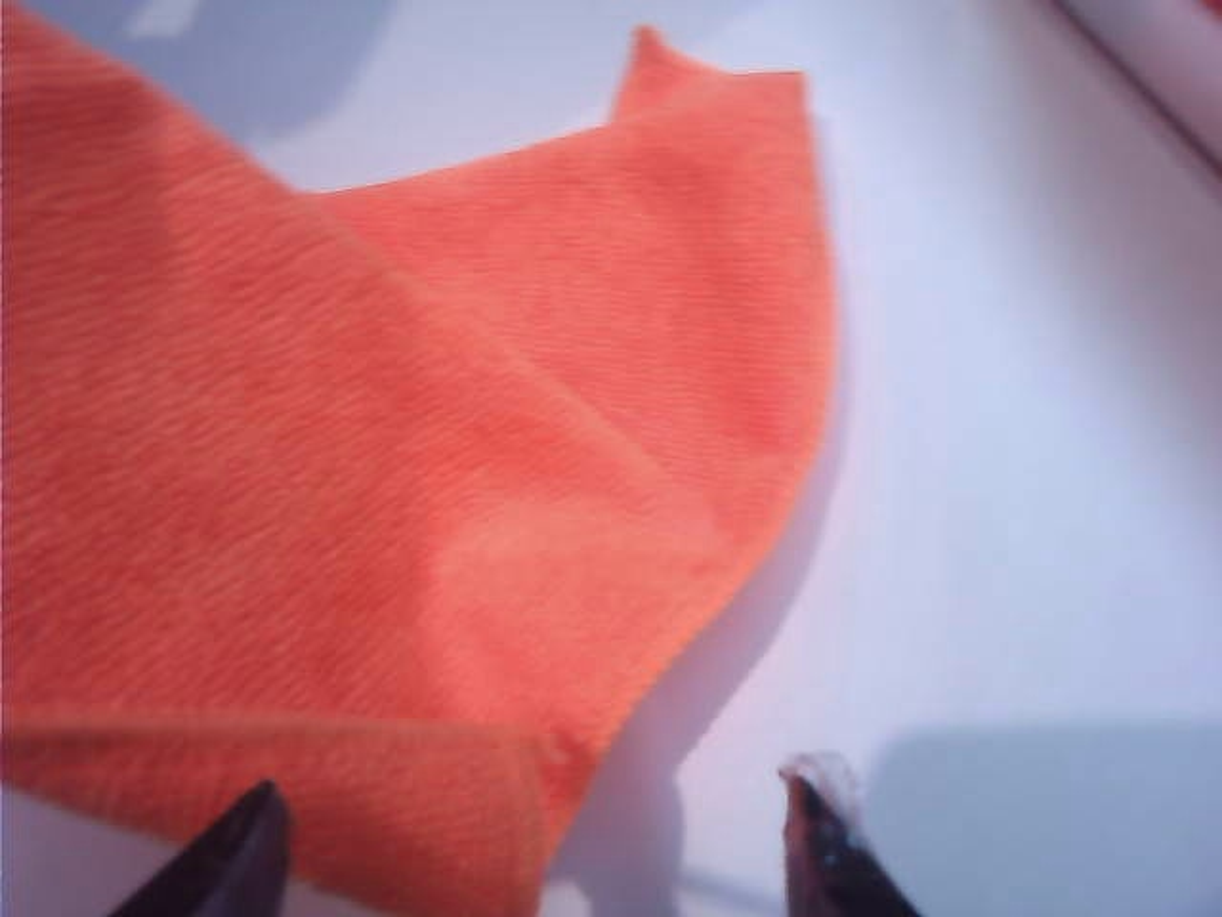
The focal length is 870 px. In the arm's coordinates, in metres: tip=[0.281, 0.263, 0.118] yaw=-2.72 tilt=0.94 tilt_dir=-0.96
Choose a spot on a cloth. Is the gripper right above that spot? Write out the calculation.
Cloth: pixel (422, 461)
Spot straight below the gripper: (681, 796)
Gap right in the picture ~ -0.043 m
Gap up in the picture ~ 0.058 m
Picture right, in the arm's axes = (cos(yaw), sin(yaw)) = (cos(-2.72), sin(-2.72)) = (-0.912, -0.409)
Picture up, in the arm's axes = (-sin(yaw), cos(yaw)) = (0.409, -0.912)
Move = gap right * picture right + gap up * picture up = -0.043 * (-0.912, -0.409) + 0.058 * (0.409, -0.912) = (0.063, -0.035) m
Goal = tip + move = (0.281, 0.263) + (0.063, -0.035) = (0.344, 0.228) m
Distance to move = sqrt(0.063**2 + (-0.035)**2) = 0.072 m
Lined up (within 0.02 m)? 0.072 >= 0.02, so no
